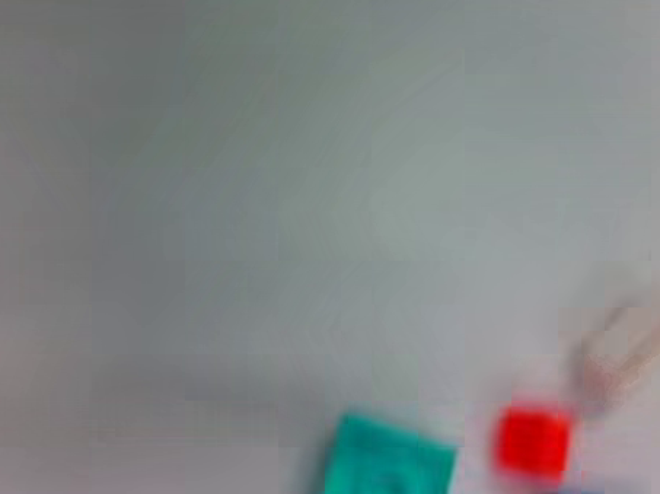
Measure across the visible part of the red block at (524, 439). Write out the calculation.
Real size ≈ 1.8 cm
Opposite edges: (497, 435), (568, 447)
Size in the image = √((568 - 497)² + (447 - 435)²) = 72 px
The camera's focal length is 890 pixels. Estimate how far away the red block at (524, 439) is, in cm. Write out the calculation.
Depth = focal length × real size / size in the image = 890 × 1.8 / 72 = 22.2 cm
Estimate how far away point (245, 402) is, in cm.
24.0
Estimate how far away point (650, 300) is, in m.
0.241
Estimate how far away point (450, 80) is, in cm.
26.8
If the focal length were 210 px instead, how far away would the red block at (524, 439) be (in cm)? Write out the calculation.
Depth = focal length × real size / size in the image = 210 × 1.8 / 72 = 5.2 cm
